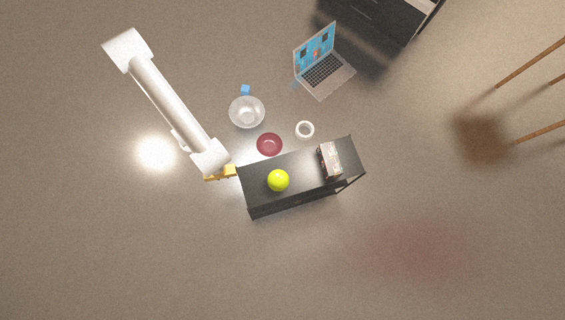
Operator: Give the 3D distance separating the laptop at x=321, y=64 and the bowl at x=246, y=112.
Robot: Approximately 0.57 m
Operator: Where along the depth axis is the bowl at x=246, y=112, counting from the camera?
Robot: Approximately 1.61 m
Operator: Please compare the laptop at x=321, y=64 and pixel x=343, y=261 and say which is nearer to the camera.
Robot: Pixel x=343, y=261
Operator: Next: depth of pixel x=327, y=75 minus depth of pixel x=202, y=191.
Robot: Approximately 0.25 m
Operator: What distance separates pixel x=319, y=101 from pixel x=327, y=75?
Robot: Approximately 0.18 m
